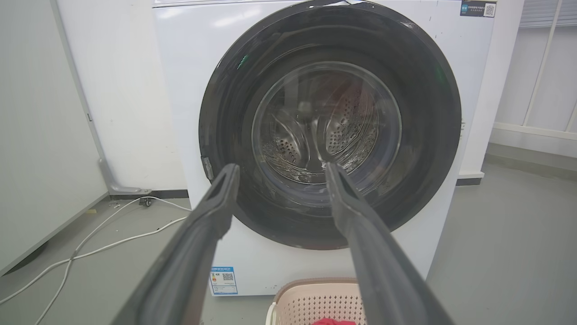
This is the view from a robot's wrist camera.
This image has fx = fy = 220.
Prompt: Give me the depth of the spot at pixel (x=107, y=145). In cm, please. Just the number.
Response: 106.0

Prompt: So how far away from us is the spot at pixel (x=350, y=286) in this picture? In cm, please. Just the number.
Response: 52.5

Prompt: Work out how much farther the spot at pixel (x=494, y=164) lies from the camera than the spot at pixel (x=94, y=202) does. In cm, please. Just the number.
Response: 35.4

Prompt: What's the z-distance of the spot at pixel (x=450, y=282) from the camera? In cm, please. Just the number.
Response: 66.4

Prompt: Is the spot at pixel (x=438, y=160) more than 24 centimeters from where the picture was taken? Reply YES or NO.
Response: YES

